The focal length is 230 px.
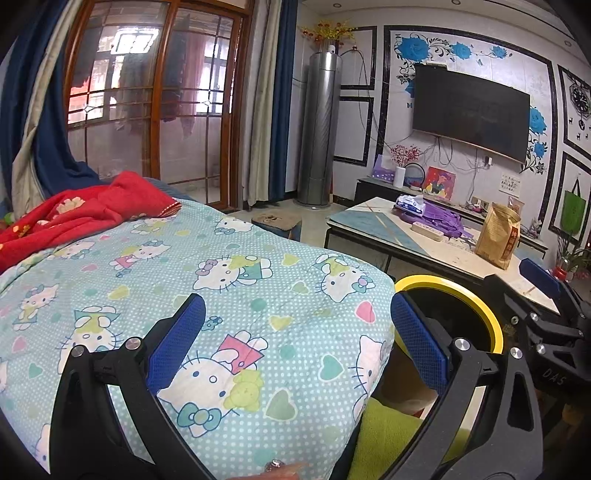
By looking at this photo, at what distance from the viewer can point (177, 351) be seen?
7.6 centimetres

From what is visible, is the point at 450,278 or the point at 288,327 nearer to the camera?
the point at 288,327

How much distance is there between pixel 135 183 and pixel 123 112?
1396mm

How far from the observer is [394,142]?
82.09 inches

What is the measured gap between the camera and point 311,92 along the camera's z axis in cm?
211.6

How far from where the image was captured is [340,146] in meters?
2.502

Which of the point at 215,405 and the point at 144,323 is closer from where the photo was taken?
the point at 215,405

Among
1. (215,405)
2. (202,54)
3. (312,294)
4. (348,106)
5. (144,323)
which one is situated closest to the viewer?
(215,405)

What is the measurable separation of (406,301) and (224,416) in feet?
0.542

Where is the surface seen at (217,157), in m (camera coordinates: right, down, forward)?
(-0.769, -0.771, 2.059)

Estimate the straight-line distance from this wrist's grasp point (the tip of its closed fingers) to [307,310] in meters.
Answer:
0.157

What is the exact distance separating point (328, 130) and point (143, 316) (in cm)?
242.8

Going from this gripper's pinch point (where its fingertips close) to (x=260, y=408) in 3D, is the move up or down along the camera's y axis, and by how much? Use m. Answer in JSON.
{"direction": "down", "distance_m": 0.110}

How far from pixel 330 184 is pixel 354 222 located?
1663 millimetres

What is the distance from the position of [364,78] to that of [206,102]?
5.619ft

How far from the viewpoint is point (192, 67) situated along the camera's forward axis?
1.447 metres

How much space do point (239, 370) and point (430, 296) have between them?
17.72 inches

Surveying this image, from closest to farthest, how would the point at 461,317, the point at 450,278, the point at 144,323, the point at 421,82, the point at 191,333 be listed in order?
the point at 191,333 < the point at 144,323 < the point at 461,317 < the point at 450,278 < the point at 421,82

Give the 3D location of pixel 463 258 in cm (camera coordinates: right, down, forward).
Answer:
(68.9, 9.5, 74.2)

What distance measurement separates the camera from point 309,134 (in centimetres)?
229.5

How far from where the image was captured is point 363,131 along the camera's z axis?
89.31 inches

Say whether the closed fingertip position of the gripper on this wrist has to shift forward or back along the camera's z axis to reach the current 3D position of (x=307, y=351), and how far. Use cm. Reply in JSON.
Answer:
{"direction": "forward", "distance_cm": 8.1}

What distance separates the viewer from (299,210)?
2.401 meters

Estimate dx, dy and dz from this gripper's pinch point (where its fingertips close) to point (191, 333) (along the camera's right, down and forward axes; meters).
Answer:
(-0.049, 0.011, -0.038)

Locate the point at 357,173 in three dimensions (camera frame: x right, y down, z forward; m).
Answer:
(0.717, -0.710, 2.477)

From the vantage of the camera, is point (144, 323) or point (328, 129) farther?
point (328, 129)

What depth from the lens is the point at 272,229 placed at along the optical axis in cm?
138.8
